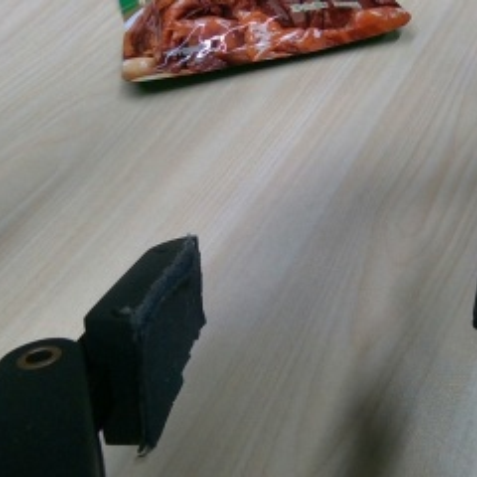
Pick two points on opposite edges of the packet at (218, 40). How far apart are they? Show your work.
Physical size ~ 13.5 cm
Edge pixels: (124, 40), (358, 40)
Size in pixels = 358 - 124 = 234 px
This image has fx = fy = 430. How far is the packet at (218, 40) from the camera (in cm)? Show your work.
Distance = focal length * physical size / size in pixels = 430 * 13.5 / 234 = 24.8 cm
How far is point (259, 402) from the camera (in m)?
0.139
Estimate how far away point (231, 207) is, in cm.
18.3
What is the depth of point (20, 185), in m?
0.196
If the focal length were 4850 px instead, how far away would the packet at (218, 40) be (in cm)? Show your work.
Distance = focal length * physical size / size in pixels = 4850 * 13.5 / 234 = 279.8 cm
